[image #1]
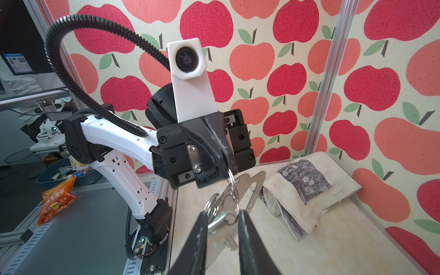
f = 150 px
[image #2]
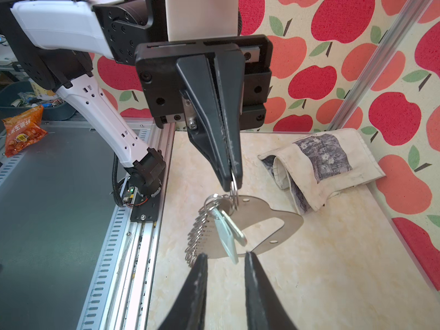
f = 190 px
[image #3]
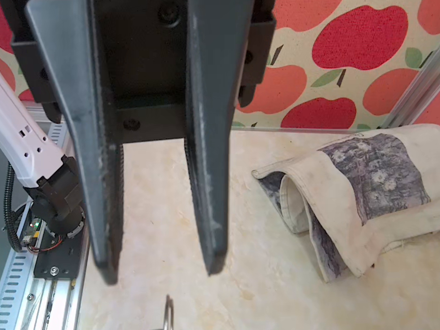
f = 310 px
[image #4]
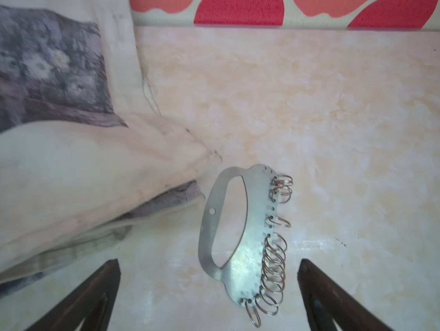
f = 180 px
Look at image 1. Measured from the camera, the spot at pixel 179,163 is 14.5 centimetres away.
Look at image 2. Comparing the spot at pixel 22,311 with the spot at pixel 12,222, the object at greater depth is the spot at pixel 12,222.
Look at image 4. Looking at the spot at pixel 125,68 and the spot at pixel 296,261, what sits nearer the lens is the spot at pixel 296,261.
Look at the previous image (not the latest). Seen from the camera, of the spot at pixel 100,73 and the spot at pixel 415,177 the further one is the spot at pixel 415,177.
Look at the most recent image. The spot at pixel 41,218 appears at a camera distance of 12.2 centimetres.
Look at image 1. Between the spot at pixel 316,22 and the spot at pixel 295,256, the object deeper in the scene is the spot at pixel 316,22.
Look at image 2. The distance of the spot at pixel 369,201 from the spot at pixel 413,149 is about 19.2 centimetres.
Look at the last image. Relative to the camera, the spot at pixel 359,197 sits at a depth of 25.8 centimetres.
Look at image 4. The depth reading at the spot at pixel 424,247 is 24.6 centimetres.
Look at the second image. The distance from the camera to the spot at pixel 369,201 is 62.5 centimetres.
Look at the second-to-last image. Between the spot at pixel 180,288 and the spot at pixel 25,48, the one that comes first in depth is the spot at pixel 25,48.
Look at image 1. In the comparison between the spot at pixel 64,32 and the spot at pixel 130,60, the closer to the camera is the spot at pixel 64,32.
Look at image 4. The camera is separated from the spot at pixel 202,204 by 22.8 centimetres.
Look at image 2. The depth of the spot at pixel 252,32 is 55.1 centimetres.
